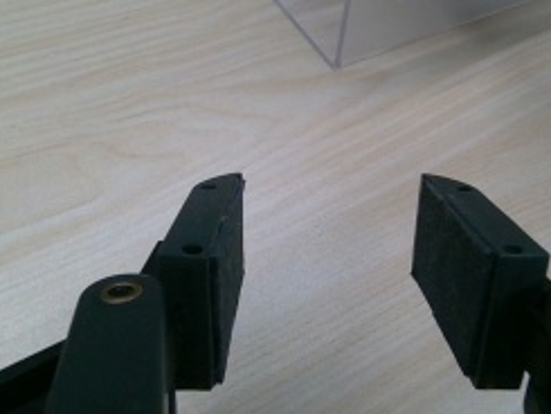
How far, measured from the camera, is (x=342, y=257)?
0.164 meters

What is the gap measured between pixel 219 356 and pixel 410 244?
0.332ft

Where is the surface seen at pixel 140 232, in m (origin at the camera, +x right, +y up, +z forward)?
(-0.045, -0.009, 0.165)

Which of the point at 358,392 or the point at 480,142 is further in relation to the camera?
the point at 480,142

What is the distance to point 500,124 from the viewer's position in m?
0.200

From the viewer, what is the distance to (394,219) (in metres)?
0.173

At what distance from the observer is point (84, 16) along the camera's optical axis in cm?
22.2

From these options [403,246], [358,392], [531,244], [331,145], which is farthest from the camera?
[331,145]

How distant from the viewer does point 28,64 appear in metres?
0.205

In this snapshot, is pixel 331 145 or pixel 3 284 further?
pixel 331 145

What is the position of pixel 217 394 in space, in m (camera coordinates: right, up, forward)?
(-0.016, -0.053, 0.138)

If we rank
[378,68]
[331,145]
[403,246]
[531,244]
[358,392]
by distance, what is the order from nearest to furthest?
[531,244]
[358,392]
[403,246]
[331,145]
[378,68]

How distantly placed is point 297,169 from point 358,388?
3.16 inches

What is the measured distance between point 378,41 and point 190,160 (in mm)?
97

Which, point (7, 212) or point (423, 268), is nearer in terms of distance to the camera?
point (423, 268)

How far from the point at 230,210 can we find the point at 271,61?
0.132 metres

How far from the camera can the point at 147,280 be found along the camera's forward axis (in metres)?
0.078

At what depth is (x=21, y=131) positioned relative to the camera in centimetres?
18.6

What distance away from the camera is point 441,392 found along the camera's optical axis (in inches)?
5.54

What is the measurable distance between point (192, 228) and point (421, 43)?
0.178m

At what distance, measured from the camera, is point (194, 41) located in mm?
217

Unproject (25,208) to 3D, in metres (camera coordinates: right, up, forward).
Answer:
(-0.084, 0.000, 0.168)

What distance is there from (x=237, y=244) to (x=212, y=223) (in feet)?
0.048
